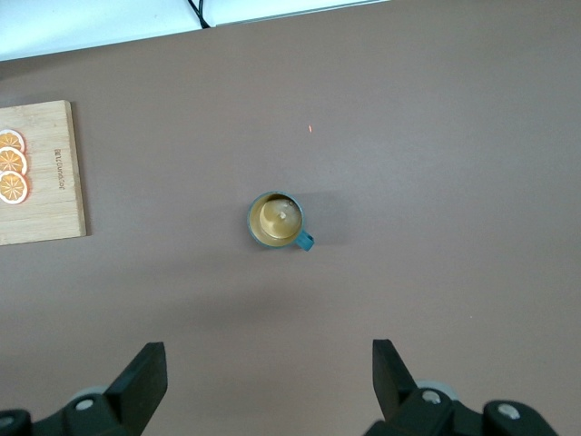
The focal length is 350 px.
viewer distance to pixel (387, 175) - 0.584m
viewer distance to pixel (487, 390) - 0.585m
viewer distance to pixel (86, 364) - 0.628m
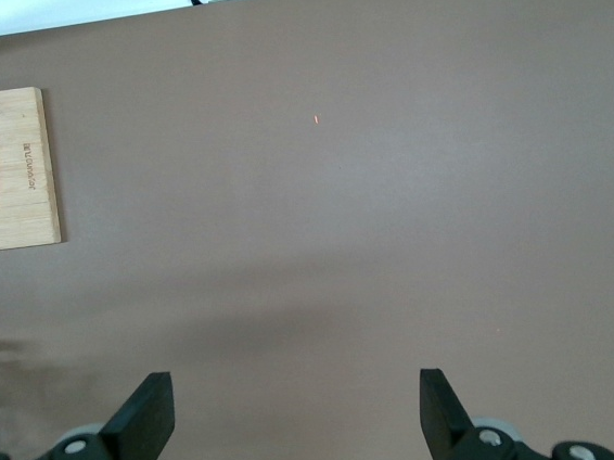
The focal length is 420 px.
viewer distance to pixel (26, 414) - 0.682m
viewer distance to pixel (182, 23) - 0.632m
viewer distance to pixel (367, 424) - 0.636m
